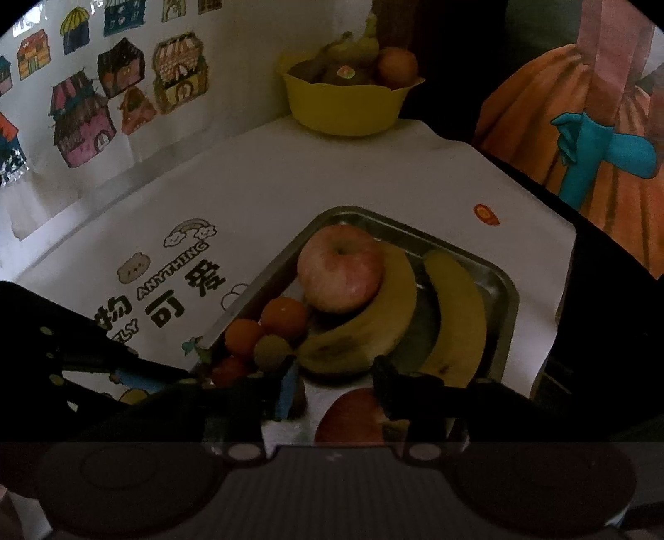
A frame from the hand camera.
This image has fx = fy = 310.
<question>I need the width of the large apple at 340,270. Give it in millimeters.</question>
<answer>Around 63 millimeters</answer>
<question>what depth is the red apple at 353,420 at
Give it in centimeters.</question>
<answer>Around 14 centimeters</answer>
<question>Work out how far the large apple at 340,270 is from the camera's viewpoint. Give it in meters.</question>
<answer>Around 0.21 meters</answer>
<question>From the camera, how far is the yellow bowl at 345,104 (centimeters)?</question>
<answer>Around 34 centimeters</answer>
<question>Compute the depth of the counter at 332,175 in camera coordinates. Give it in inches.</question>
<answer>Around 14 inches</answer>
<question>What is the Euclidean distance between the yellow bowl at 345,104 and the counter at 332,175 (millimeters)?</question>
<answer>Around 98 millimeters</answer>
